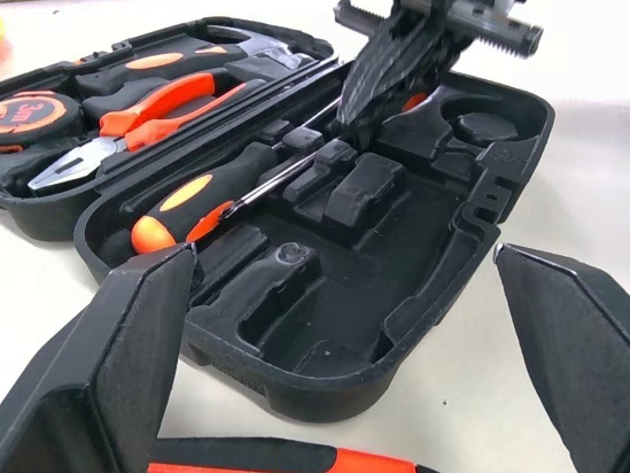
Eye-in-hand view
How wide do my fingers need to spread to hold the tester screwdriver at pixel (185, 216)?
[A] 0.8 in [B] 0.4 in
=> A
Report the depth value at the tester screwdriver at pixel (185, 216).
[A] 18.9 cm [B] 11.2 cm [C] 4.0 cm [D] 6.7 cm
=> A
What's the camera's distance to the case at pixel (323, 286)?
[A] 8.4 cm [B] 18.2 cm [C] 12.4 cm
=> B
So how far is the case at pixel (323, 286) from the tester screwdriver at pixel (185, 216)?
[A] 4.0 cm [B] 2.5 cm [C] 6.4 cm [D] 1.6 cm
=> C
